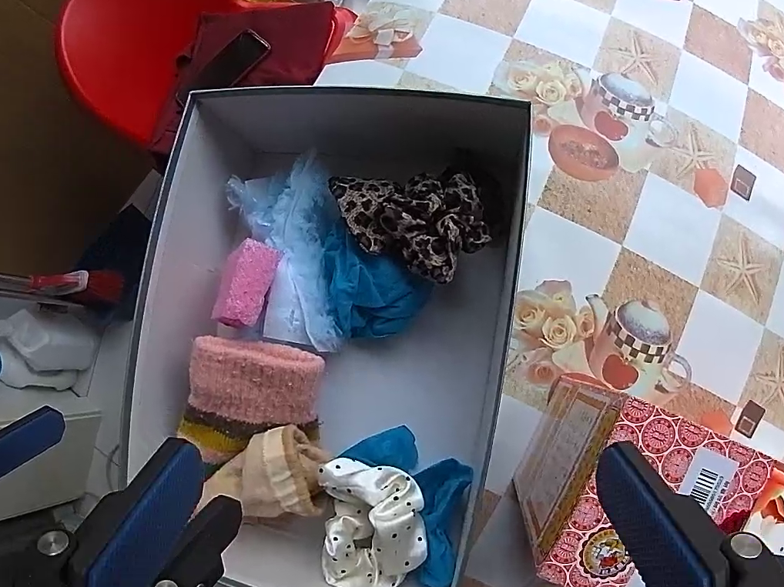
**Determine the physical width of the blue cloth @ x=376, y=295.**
Around 67 millimeters.

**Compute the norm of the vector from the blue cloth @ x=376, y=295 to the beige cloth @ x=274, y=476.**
Around 121 millimeters.

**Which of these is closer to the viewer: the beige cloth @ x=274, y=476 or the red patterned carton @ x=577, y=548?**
The red patterned carton.

